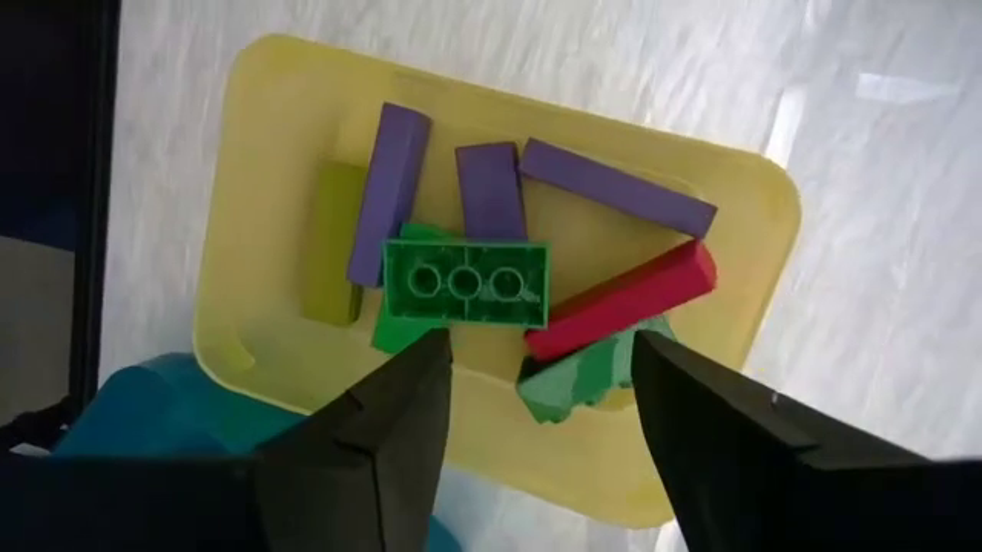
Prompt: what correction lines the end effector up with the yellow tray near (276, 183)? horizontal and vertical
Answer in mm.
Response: 104 millimetres to the left, 18 millimetres up.

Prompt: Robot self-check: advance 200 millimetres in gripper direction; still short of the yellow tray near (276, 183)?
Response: No.

